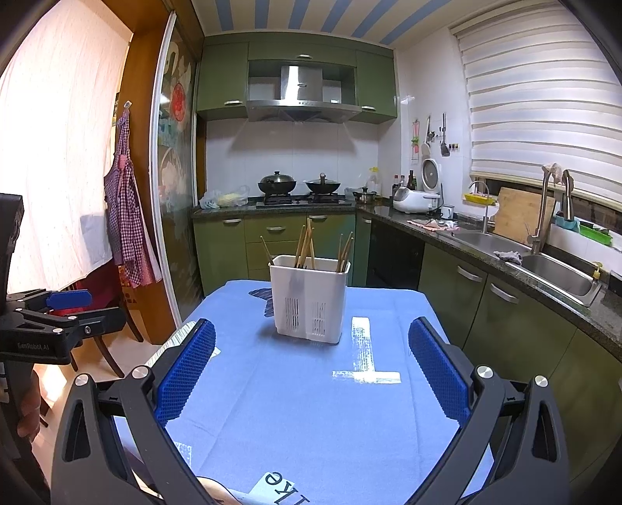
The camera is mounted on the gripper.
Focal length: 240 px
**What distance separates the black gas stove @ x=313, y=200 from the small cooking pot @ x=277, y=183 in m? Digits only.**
0.332

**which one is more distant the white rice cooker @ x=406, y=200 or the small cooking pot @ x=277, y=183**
small cooking pot

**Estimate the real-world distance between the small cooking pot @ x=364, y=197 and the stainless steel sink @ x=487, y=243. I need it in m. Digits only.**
1.268

